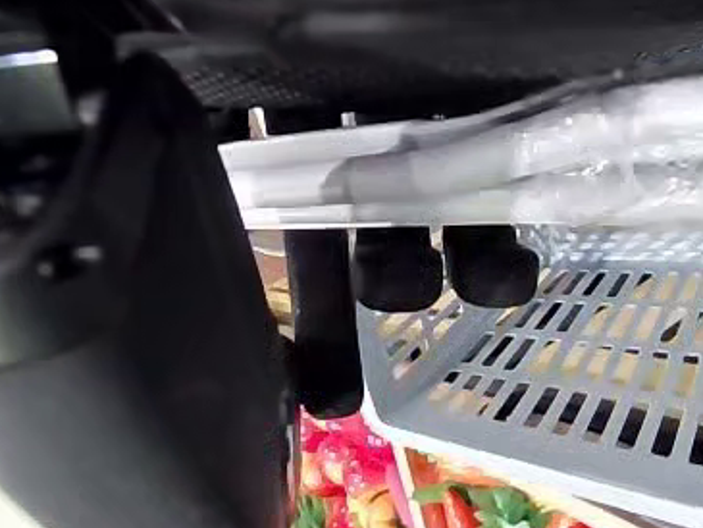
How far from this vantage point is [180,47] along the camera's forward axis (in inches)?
2.14

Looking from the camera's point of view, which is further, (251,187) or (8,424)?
(251,187)

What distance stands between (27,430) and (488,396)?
0.299m

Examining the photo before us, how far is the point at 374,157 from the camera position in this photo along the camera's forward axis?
7.5 cm

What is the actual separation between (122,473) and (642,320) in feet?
0.970

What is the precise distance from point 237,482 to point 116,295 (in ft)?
0.115

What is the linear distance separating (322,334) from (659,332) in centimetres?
22.3

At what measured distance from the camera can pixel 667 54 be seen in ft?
0.185

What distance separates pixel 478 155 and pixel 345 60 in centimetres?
2.0

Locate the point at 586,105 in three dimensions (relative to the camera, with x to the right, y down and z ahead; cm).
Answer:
(2.5, -1.7, 5.9)

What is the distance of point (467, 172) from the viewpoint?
0.068 m

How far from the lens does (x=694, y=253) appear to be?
340 mm

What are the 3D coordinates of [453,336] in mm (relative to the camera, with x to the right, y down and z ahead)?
(65, 46, 372)

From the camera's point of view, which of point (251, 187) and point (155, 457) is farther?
point (251, 187)

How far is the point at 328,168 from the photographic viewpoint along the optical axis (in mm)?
80

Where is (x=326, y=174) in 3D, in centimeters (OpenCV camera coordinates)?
(-0.3, -1.3, 8.1)

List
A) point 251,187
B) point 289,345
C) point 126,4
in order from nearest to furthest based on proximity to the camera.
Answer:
point 126,4, point 251,187, point 289,345

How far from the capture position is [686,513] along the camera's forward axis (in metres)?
0.231

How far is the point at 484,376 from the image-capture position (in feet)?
1.113

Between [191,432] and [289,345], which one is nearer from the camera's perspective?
[191,432]

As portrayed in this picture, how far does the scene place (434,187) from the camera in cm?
7.1

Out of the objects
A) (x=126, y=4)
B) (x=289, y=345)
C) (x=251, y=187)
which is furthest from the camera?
(x=289, y=345)

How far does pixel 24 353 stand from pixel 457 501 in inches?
19.12
